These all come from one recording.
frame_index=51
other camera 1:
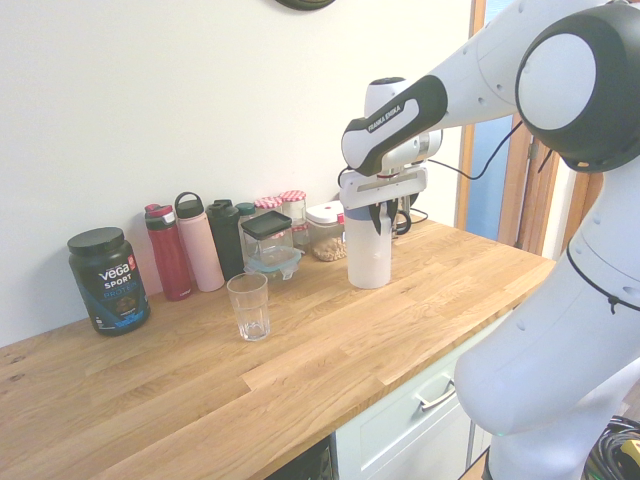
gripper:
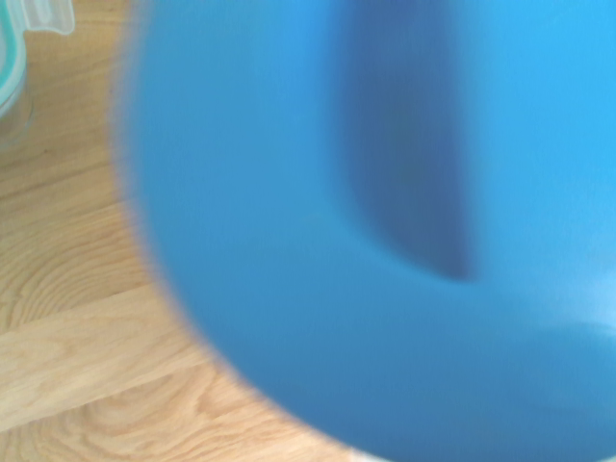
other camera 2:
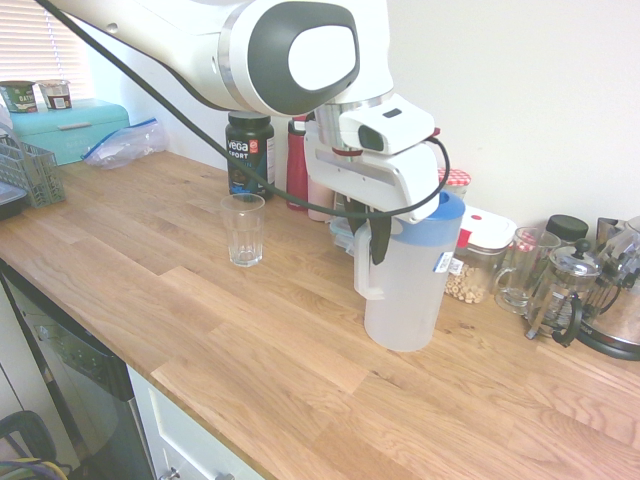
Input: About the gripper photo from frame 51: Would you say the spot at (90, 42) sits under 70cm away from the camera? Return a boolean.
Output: true
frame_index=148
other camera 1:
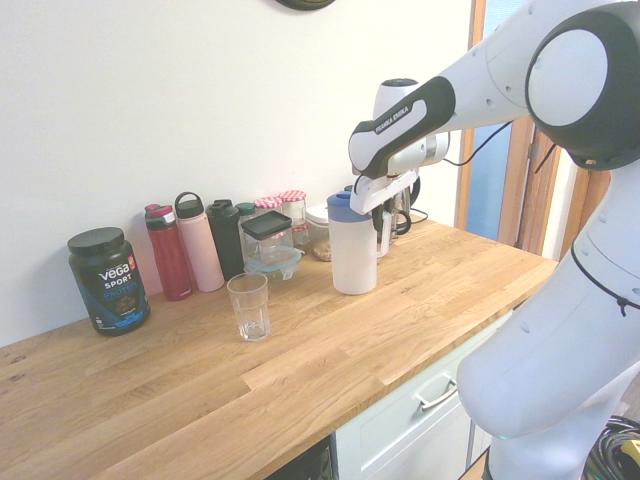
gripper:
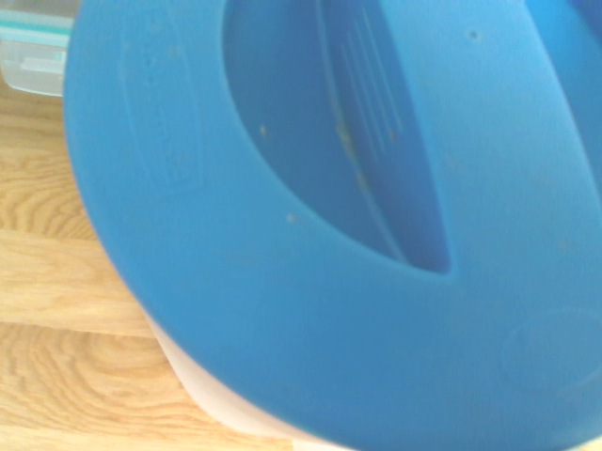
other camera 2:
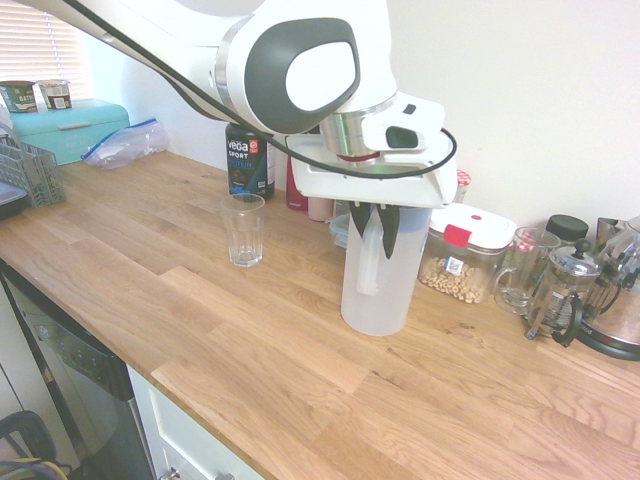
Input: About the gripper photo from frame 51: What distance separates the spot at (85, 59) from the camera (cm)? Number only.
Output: 36.4
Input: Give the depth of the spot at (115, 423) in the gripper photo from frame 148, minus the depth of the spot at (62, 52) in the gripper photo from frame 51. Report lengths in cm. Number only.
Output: -6.1
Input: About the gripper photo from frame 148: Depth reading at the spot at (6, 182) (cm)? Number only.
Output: 33.2
